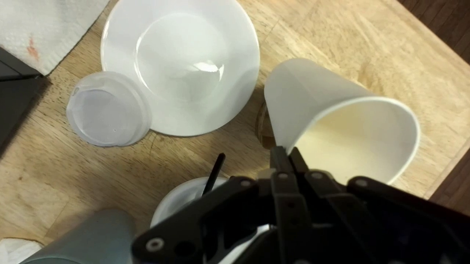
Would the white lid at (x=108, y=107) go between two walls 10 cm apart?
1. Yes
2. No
1. Yes
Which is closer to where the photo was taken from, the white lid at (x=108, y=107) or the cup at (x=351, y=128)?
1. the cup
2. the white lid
1. the cup
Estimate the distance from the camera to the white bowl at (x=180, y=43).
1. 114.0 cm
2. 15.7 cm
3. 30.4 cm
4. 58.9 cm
3. 30.4 cm
